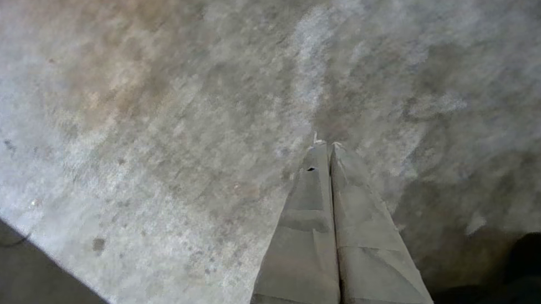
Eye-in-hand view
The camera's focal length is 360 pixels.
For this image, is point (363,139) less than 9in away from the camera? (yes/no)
no
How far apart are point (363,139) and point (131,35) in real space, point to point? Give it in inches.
Looks like 13.6in.
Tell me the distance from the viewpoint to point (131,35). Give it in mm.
It's about 503mm away.
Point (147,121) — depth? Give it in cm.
The camera is 51.7cm from point (147,121).
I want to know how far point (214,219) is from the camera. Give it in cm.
Approximately 52.8cm.
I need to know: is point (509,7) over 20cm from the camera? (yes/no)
yes
